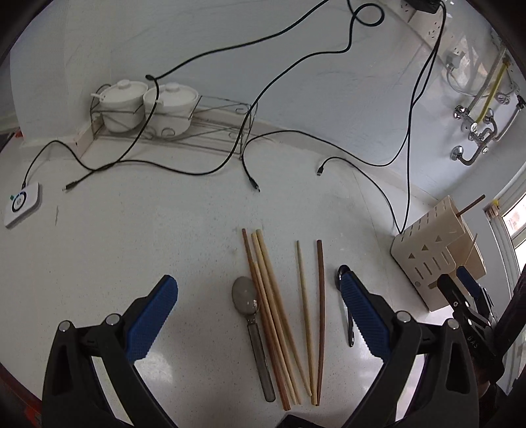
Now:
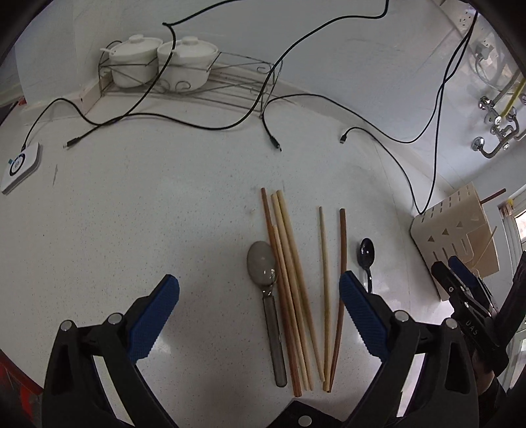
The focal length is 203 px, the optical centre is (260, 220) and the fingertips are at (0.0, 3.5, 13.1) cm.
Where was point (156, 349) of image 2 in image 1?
[157, 371]
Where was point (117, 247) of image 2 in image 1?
[118, 284]
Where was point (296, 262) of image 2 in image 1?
[275, 292]
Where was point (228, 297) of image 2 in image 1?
[217, 326]
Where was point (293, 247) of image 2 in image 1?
[273, 279]
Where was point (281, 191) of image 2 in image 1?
[260, 230]
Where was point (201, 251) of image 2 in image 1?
[191, 287]
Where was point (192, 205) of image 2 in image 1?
[182, 247]
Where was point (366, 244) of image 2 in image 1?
[343, 270]
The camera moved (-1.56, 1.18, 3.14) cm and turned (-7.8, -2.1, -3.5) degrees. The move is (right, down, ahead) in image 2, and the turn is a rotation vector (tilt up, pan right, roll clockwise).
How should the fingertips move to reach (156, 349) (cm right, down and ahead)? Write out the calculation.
Match in image 1: (157, 371)
Lens distortion: too large to triangulate
Depth by eye ~ 14.4 cm
Right of the camera ~ -9.8 cm
Down from the camera ~ 12.1 cm
From the fingertips = (right, down, depth) - fingertips = (-9.8, 12.1, 14.4) - (0.0, 3.5, 13.1) = (-9.8, 8.6, 1.3) cm
Is that point where the fingertips would close? no
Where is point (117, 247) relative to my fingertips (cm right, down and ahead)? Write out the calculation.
Match in image 1: (118, 284)
Lens distortion: too large to triangulate
Depth by eye ~ 16.9 cm
Right of the camera ~ -14.7 cm
Down from the camera ~ 2.7 cm
From the fingertips = (right, down, depth) - fingertips = (-14.7, 2.7, 16.9) - (0.0, 3.5, 13.1) = (-14.7, -0.8, 3.8) cm
Is that point where the fingertips would close? no
